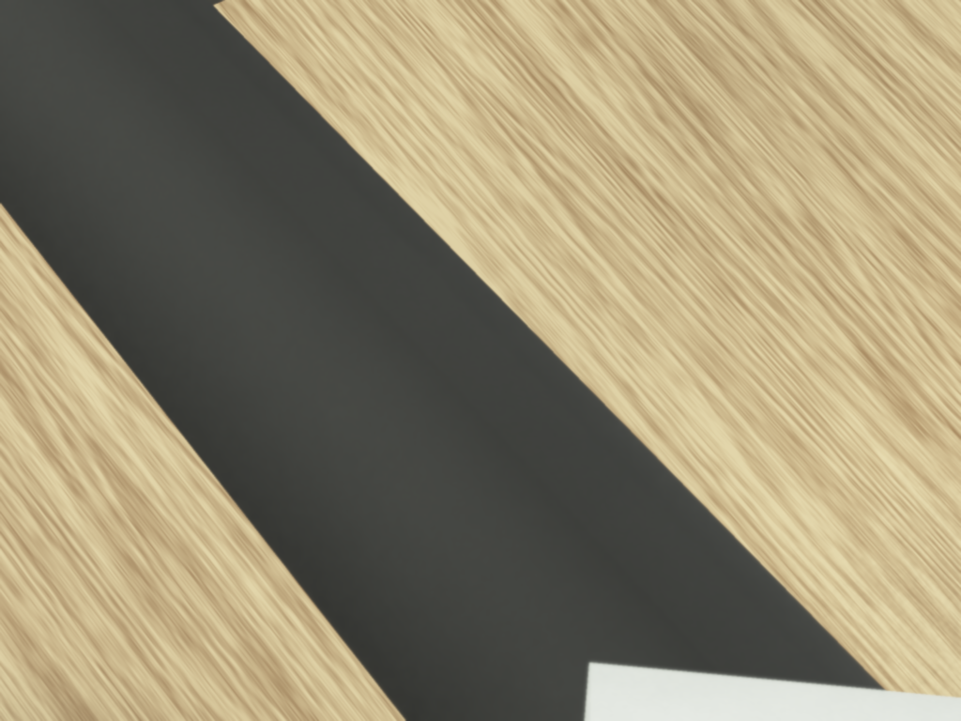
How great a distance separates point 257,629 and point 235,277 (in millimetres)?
322

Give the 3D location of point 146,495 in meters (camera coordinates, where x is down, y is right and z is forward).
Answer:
(0.040, -0.099, 0.643)

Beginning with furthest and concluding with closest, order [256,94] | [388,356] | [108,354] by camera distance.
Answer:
[108,354] → [256,94] → [388,356]

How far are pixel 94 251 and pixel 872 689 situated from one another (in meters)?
0.15

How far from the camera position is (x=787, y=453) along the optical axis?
2.131ft

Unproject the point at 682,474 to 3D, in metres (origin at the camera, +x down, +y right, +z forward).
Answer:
(0.034, 0.060, 0.647)

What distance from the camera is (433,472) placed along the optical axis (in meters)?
0.29

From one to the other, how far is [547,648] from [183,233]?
0.10 m

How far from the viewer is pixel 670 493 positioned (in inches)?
11.55

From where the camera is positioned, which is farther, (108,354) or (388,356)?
(108,354)

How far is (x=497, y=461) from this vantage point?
0.953ft

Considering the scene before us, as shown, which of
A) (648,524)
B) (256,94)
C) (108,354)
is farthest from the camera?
(108,354)

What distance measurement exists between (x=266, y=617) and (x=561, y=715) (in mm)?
369

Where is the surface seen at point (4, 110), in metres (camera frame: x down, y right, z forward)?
(-0.042, -0.079, 0.361)

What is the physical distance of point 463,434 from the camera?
0.966 ft

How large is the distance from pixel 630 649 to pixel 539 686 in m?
0.01

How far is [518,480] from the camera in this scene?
0.945 ft

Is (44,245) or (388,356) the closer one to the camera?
(388,356)

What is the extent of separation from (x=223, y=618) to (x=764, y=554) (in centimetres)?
15.9

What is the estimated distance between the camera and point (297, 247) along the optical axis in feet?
1.05

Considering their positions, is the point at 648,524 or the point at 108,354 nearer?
the point at 648,524

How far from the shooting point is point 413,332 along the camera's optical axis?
1.007ft

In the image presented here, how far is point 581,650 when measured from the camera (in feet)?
0.89
